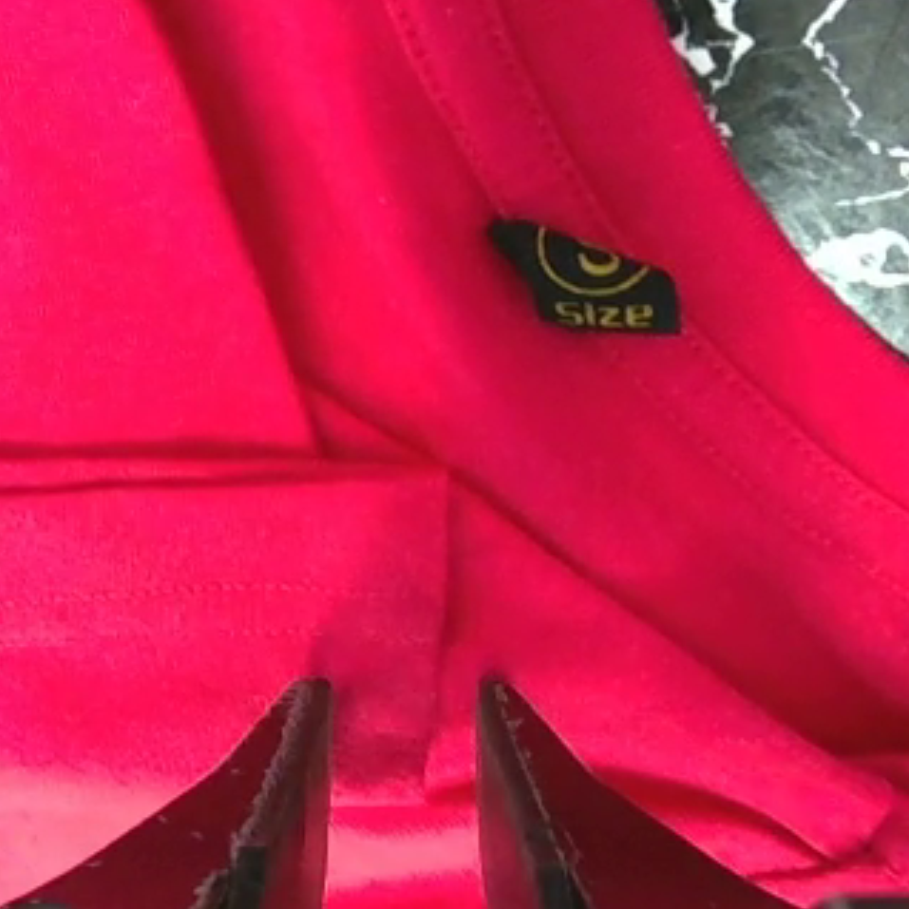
- the black label seen at (x=588, y=286) max extent: 2.0 cm.
- d(the black label seen at (x=588, y=286), the red cloth seen at (x=24, y=363)): 6.9 cm.
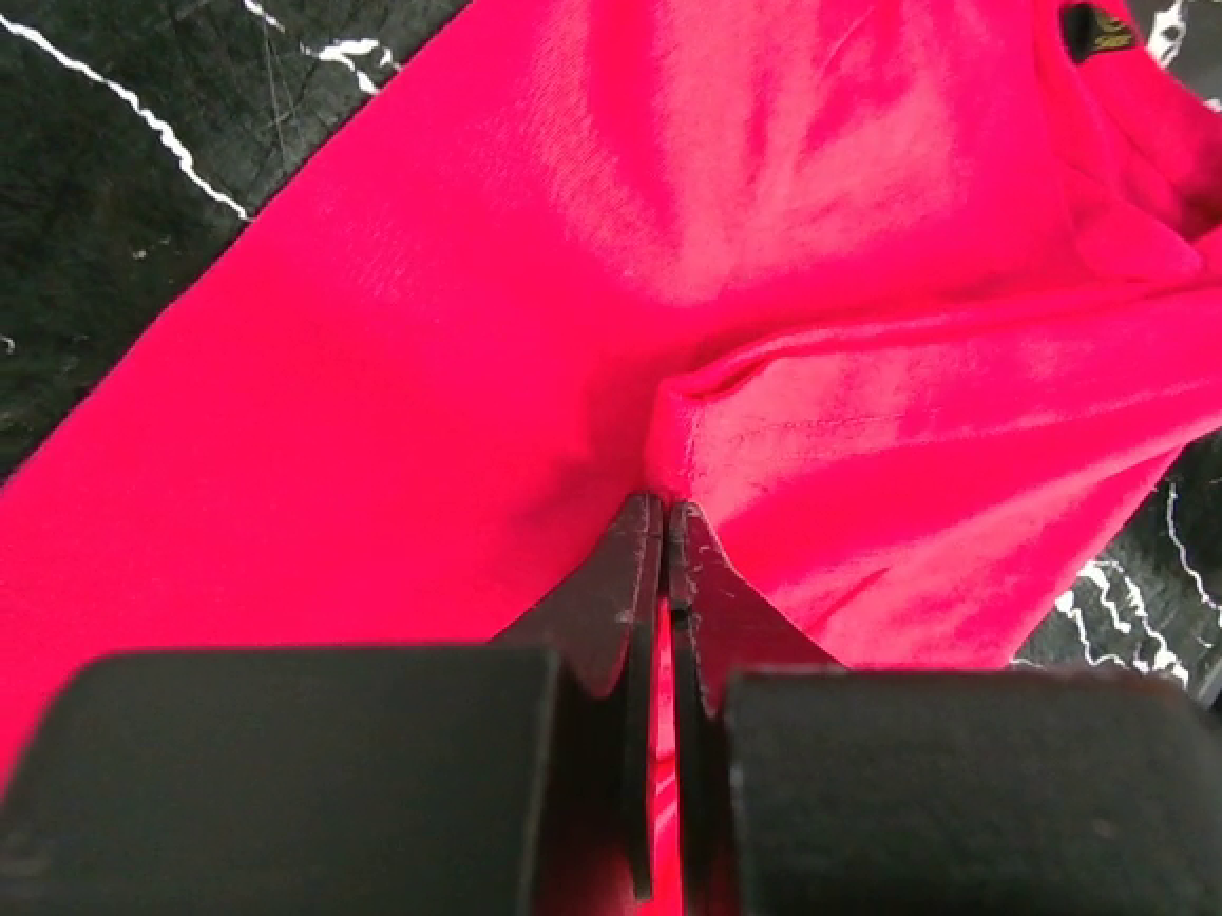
- d(the black label seen at (x=1094, y=30), the red cloth seen at (x=756, y=218)): 10.9 cm.
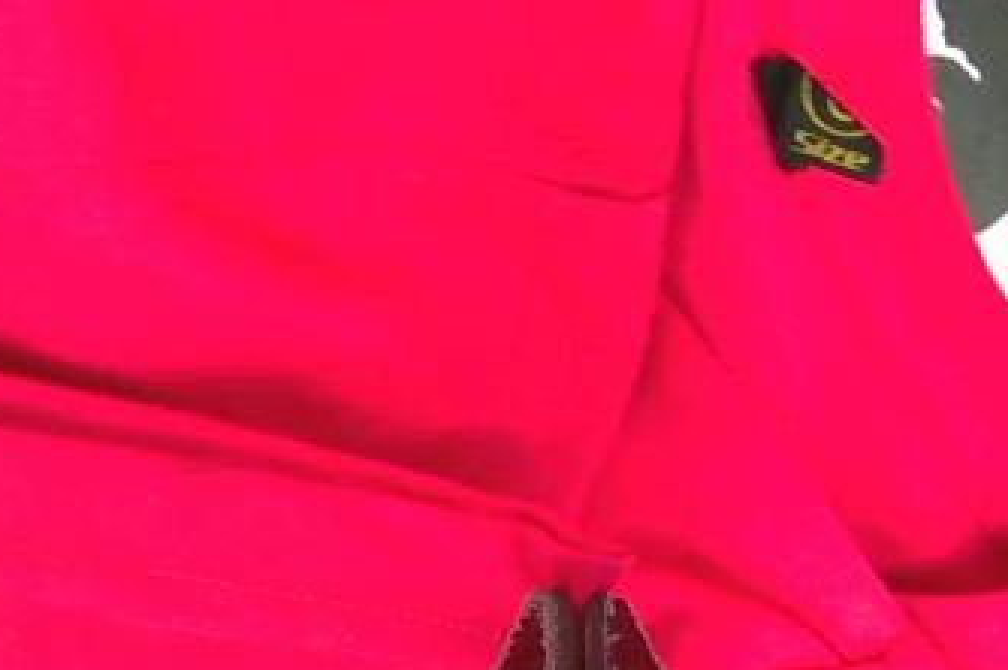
- d(the black label seen at (x=813, y=128), the red cloth seen at (x=215, y=179)): 8.0 cm.
